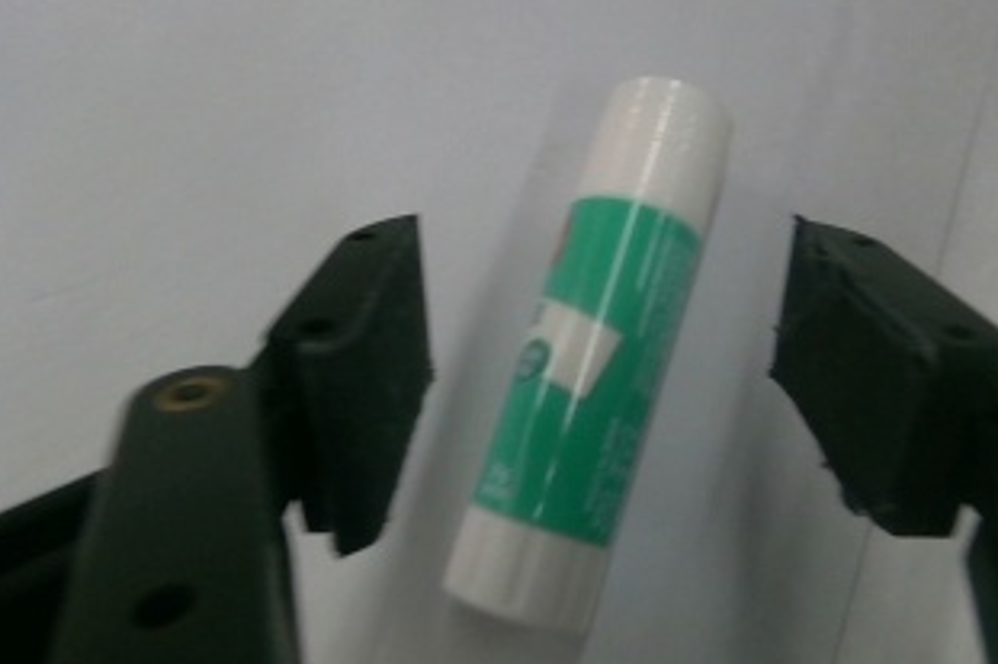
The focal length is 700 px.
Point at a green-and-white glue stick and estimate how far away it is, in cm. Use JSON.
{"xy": [531, 546], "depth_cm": 10.7}
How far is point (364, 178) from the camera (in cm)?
14.4
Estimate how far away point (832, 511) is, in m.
0.14
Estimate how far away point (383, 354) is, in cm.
8.6
